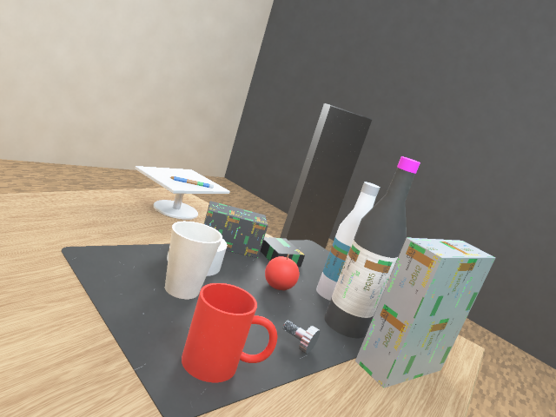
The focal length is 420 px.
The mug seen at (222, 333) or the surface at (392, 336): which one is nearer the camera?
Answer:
The mug seen at (222, 333).
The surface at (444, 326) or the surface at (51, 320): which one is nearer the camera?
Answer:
The surface at (51, 320).
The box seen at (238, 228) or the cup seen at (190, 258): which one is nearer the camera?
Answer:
The cup.
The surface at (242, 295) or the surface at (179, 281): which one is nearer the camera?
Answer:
The surface at (242, 295).
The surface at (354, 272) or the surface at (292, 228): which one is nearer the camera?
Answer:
The surface at (354, 272).
